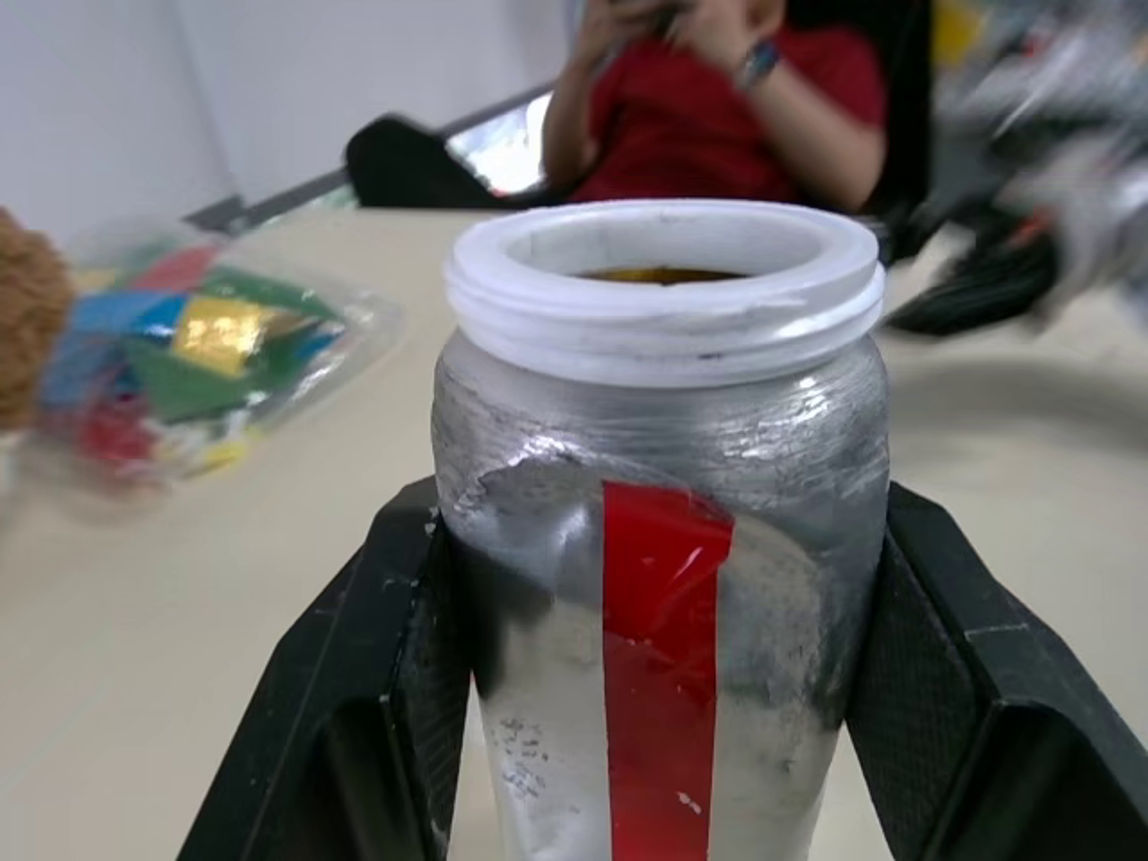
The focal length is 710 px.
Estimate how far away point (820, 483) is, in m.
0.06
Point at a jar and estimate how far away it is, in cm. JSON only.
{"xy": [664, 456], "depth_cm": 6.0}
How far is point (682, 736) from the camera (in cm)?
7.1
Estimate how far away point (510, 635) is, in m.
0.07
